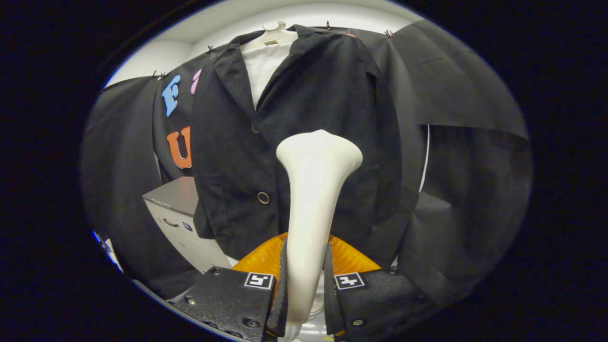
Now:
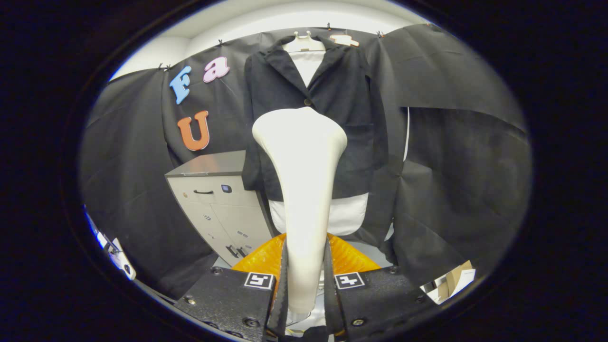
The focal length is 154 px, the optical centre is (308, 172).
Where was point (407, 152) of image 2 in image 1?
[423, 182]
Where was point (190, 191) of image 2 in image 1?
[162, 219]
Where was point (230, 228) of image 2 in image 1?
[203, 258]
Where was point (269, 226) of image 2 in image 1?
hidden
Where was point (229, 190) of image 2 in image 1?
[190, 228]
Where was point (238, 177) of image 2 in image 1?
[192, 220]
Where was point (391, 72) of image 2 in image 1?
[405, 78]
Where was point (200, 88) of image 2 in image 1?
[187, 100]
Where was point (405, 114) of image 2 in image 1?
[425, 134]
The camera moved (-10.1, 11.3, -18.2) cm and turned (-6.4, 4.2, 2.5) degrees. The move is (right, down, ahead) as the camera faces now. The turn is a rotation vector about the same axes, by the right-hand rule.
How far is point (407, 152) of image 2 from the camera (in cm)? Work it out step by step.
Match in image 1: (423, 182)
Lens distortion: too large to triangulate
Depth: about 80.2 cm
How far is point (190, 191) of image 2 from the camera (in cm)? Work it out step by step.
Match in image 1: (162, 219)
Lens distortion: too large to triangulate
Depth: about 54.9 cm
